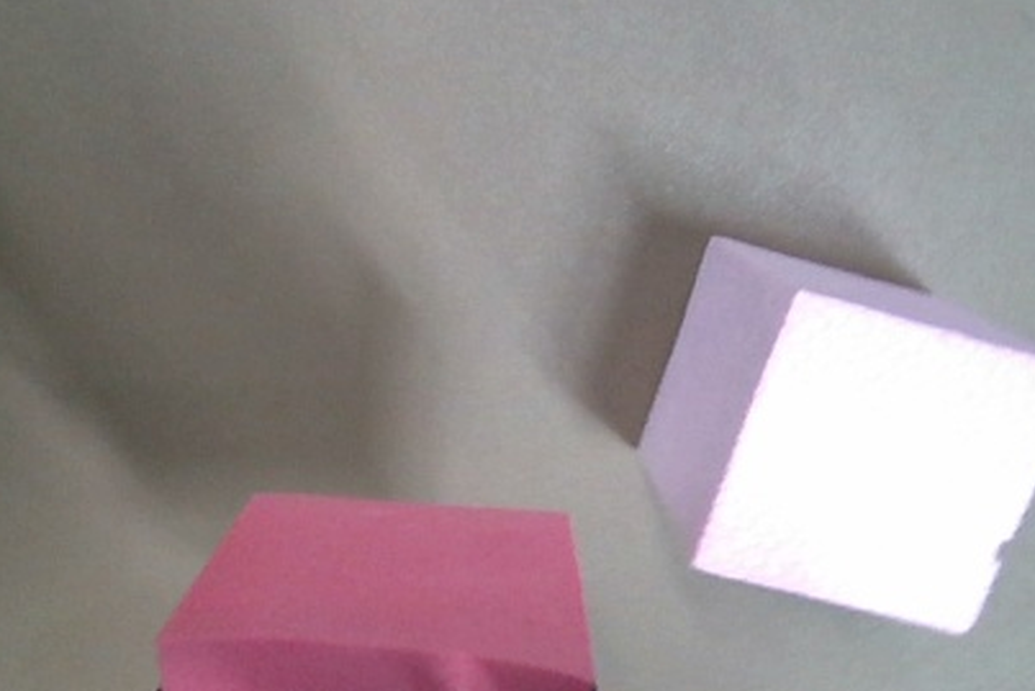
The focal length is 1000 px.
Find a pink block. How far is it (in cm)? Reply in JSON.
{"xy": [846, 443], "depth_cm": 18.8}
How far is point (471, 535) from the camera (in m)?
0.17
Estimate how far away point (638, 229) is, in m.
0.24
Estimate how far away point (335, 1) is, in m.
0.23
